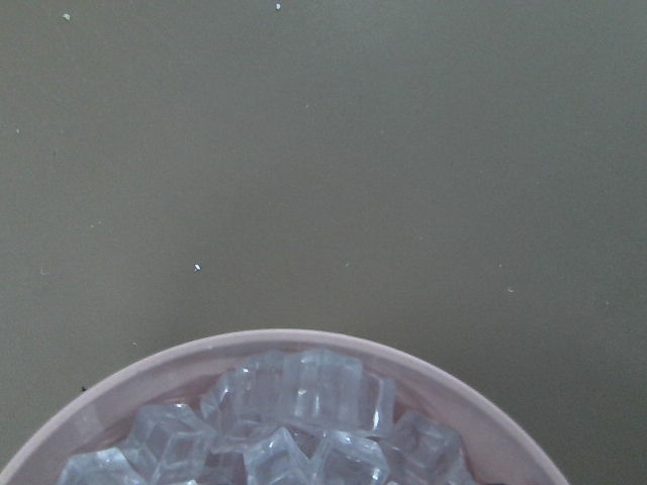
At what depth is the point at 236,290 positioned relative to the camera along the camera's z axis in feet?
0.784

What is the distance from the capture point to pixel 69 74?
0.841 feet

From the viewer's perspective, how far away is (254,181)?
0.247 metres

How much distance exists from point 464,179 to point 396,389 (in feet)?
0.395

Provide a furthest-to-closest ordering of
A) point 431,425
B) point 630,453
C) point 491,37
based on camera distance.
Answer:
point 491,37
point 630,453
point 431,425

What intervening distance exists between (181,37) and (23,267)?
14.8 centimetres

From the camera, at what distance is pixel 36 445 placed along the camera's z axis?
144 millimetres

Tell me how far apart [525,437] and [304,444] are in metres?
0.114

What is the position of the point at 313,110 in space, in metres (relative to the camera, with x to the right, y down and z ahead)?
(-0.005, -0.072, 0.252)

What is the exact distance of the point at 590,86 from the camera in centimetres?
25.2

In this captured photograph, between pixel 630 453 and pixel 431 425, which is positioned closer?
pixel 431 425

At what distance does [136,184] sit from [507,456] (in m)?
0.221

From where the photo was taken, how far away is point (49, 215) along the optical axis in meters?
0.245

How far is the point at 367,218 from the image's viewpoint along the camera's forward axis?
0.799 feet

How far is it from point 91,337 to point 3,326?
0.150 feet

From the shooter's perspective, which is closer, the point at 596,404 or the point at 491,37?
the point at 596,404

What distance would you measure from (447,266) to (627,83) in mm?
141

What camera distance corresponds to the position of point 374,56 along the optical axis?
0.256 meters

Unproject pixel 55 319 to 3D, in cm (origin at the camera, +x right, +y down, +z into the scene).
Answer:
(-13.6, 3.8, 23.8)

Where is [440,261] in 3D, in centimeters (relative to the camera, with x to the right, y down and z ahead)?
(5.9, 0.8, 24.0)

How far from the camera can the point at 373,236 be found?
0.242 m

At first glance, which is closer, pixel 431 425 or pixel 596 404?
pixel 431 425

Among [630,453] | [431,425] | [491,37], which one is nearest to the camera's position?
[431,425]
